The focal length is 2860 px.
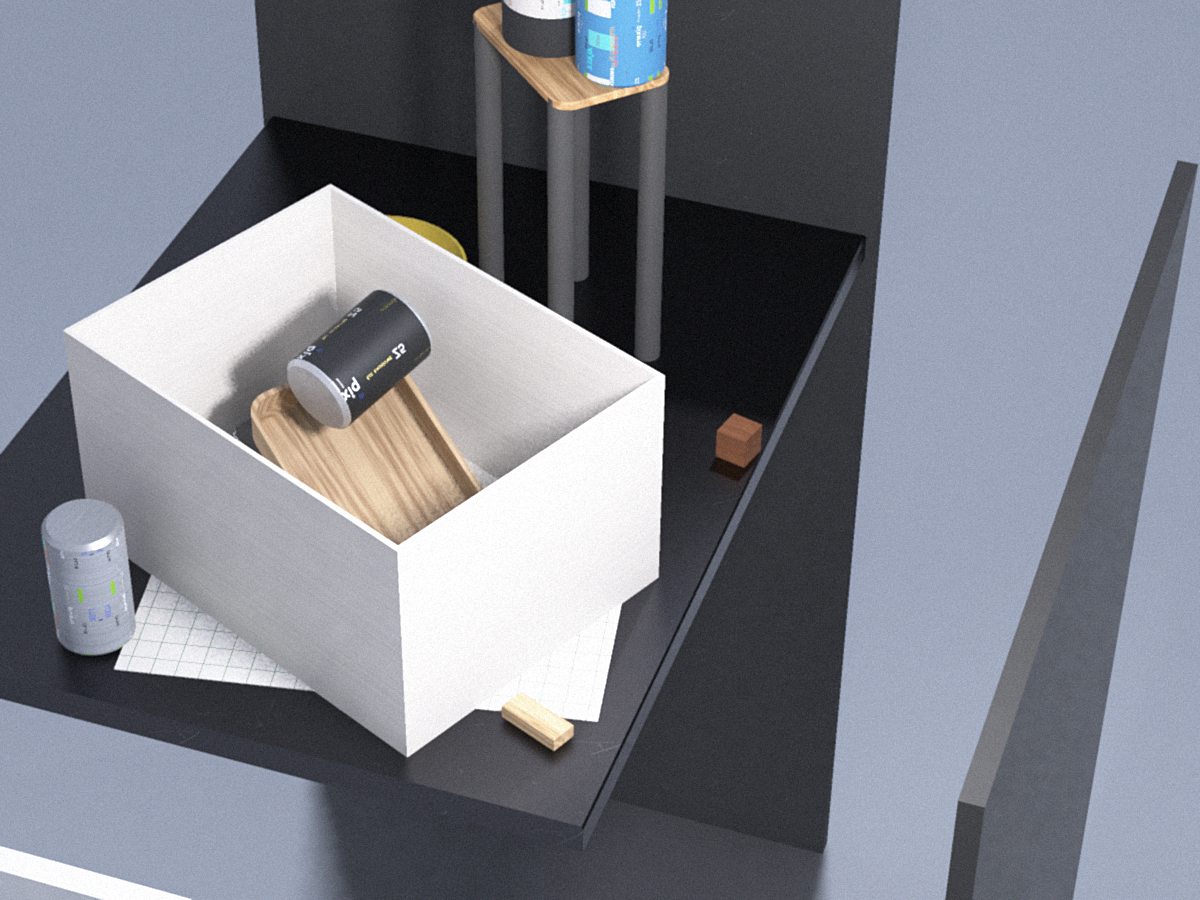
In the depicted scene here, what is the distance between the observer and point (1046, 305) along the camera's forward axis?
4.302m

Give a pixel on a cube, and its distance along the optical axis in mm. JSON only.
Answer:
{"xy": [738, 440], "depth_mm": 2568}

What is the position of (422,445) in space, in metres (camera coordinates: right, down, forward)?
(-0.155, -0.004, 2.496)

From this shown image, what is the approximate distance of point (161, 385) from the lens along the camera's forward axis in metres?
2.483

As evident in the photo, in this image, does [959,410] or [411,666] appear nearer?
[411,666]

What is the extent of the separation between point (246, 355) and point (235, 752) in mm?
402

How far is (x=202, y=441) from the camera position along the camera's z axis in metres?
2.289

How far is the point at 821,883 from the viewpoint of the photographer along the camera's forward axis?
3399mm

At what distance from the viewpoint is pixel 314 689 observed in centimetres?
235.2

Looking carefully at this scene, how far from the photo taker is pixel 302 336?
259.7 cm

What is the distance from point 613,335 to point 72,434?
0.519 m

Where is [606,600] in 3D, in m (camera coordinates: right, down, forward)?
(0.005, 0.127, 2.419)

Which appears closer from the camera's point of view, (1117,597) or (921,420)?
(1117,597)

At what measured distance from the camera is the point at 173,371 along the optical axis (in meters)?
2.486

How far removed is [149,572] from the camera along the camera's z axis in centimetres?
246.3

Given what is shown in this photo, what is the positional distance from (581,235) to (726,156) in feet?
0.638

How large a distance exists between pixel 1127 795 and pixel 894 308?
1.025 meters

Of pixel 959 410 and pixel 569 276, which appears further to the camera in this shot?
pixel 959 410
